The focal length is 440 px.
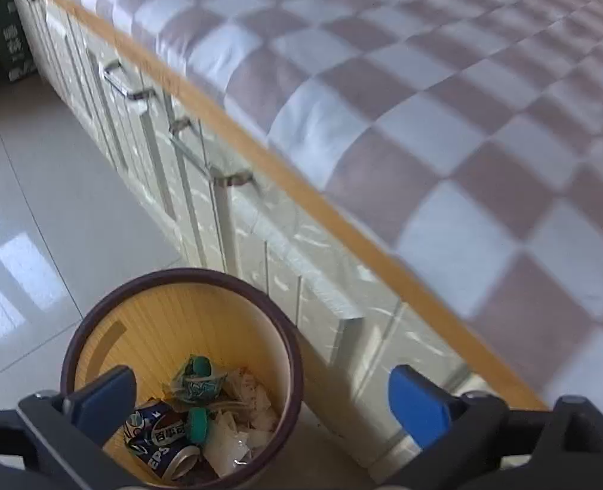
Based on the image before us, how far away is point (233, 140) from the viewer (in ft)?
0.826

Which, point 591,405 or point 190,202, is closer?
point 591,405

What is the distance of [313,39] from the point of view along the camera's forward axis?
0.227m

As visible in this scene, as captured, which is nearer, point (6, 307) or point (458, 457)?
point (458, 457)

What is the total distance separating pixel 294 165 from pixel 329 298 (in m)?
0.166

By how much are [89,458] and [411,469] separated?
0.053 m

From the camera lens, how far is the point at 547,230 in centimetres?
15.1

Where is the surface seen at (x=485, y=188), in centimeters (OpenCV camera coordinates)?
(7.2, -2.2, 16.3)

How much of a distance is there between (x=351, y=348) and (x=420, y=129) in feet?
0.741

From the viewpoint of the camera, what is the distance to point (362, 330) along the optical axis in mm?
325

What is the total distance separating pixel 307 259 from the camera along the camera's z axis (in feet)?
1.128

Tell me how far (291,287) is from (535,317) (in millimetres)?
274

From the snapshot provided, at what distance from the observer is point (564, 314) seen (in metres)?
0.135

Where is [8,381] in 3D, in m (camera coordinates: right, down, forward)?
(-0.512, 0.239, 0.631)

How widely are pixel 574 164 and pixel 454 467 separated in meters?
0.172

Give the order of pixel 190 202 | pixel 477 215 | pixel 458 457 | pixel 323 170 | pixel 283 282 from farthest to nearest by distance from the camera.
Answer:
pixel 190 202 → pixel 283 282 → pixel 323 170 → pixel 477 215 → pixel 458 457

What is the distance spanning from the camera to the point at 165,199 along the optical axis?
616mm

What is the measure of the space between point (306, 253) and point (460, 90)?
17.5 cm

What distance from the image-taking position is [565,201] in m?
0.162

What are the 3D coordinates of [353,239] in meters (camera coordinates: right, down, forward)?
(0.024, -0.003, 0.202)

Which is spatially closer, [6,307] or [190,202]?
[190,202]

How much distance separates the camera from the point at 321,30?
23.6 centimetres

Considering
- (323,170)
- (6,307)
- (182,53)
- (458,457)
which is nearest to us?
(458,457)
